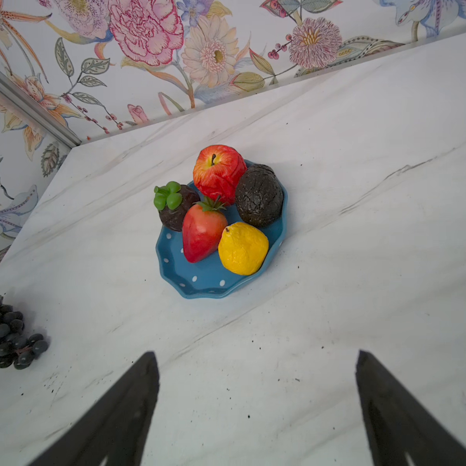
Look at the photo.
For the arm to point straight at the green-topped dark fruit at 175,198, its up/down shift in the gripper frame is 0.038 meters down.
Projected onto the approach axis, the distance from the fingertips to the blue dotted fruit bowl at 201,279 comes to 0.208 meters.
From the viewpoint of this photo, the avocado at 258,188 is 0.296 meters away.
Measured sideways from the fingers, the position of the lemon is 0.016 meters left.
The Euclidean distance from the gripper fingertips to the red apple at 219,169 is 0.262 meters.
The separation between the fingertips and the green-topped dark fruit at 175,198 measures 0.282 meters.
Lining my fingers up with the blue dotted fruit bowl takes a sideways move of 0.073 meters left.
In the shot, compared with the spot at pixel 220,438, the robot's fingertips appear higher.
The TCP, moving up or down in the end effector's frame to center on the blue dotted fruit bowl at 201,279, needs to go 0.122 meters down.
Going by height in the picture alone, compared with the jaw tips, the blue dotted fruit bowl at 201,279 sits higher.
